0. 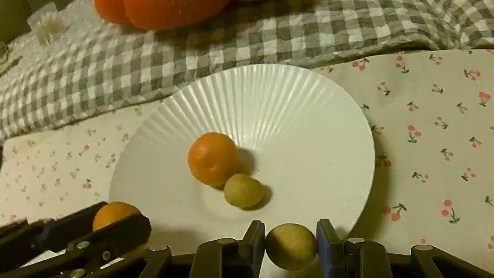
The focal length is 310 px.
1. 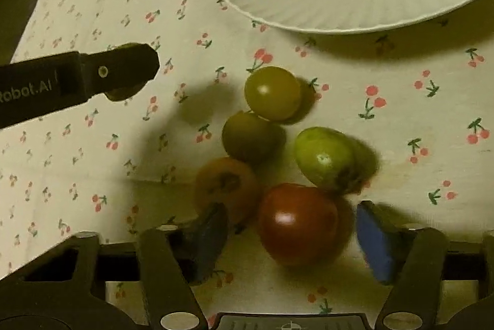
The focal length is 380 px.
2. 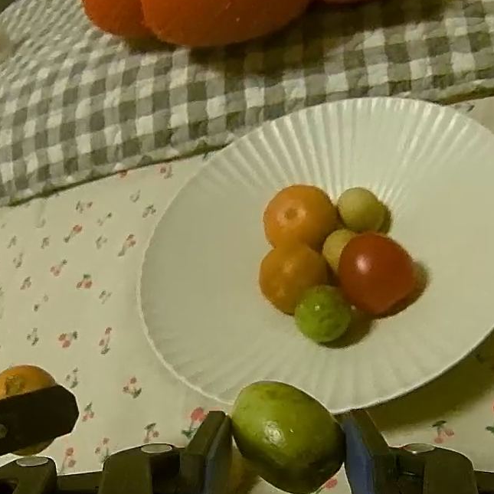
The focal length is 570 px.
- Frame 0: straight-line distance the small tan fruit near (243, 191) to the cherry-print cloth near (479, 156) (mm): 194
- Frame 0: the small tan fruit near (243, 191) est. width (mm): 30
